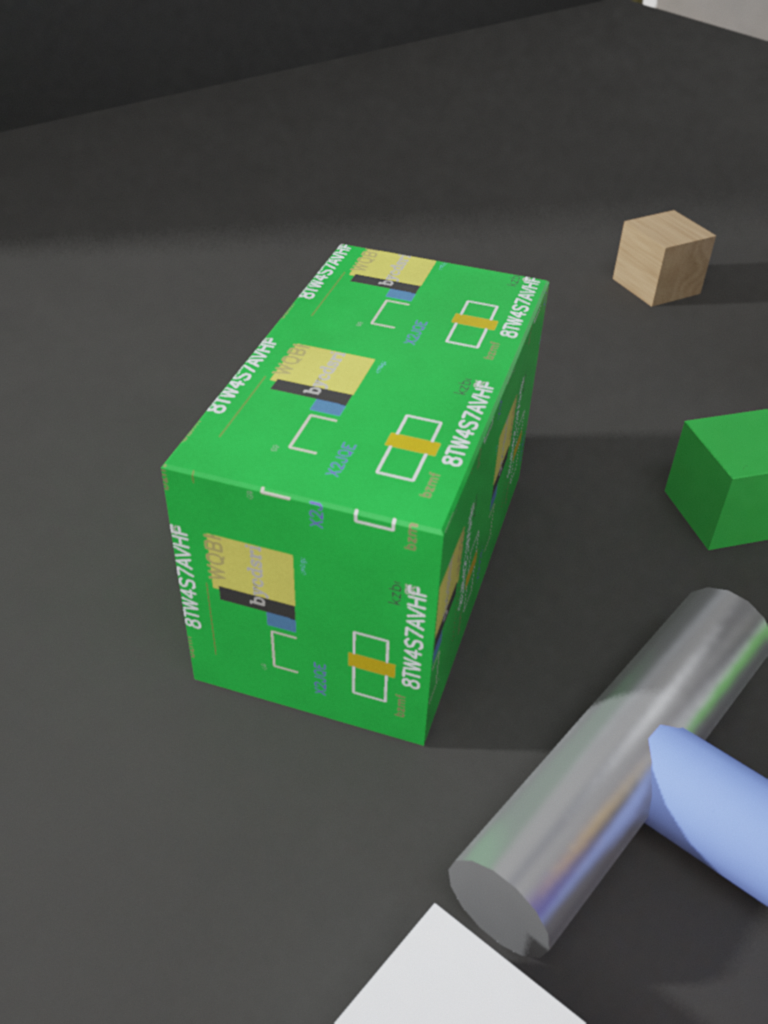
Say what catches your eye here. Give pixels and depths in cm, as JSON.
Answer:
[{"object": "box", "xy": [356, 487], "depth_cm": 21.8}, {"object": "block", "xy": [723, 478], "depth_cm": 30.4}]

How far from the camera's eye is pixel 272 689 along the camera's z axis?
0.264 meters

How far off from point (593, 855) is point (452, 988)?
44mm

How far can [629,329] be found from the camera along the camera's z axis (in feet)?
1.388

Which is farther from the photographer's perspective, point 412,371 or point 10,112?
point 10,112

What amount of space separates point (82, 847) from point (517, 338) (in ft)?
0.563

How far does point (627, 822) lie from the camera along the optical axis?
0.222 m

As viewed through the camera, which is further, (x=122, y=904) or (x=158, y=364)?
(x=158, y=364)

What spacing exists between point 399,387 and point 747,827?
0.431ft

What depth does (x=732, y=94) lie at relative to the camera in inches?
25.87

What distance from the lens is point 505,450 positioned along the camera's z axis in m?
0.284

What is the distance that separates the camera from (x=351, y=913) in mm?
224

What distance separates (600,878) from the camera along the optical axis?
0.713 feet

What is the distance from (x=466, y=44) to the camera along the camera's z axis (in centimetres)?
72.4

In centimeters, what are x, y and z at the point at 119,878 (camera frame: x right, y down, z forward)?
(-6.2, 8.6, 22.9)

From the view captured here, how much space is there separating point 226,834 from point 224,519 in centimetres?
7.8

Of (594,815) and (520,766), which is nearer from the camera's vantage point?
(594,815)

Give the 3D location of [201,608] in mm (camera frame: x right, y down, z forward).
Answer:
(-47, 25, 251)
